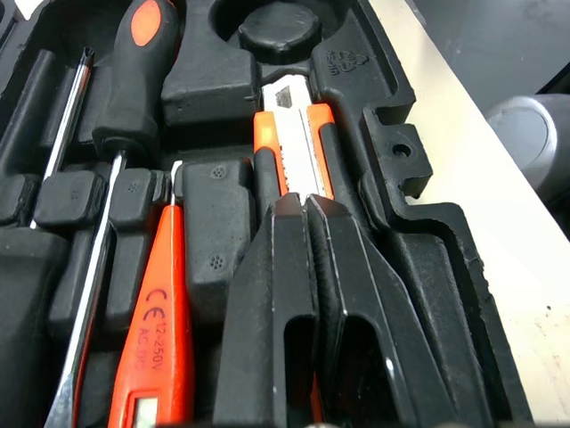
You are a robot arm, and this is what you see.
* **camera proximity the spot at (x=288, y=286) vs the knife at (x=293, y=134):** The spot at (x=288, y=286)
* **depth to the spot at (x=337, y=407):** 2.7 inches
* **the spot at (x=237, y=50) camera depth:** 5.5 inches
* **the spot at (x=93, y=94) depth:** 5.7 inches
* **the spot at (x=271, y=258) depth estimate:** 2.7 inches
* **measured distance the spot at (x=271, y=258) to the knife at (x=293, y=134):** 2.6 inches
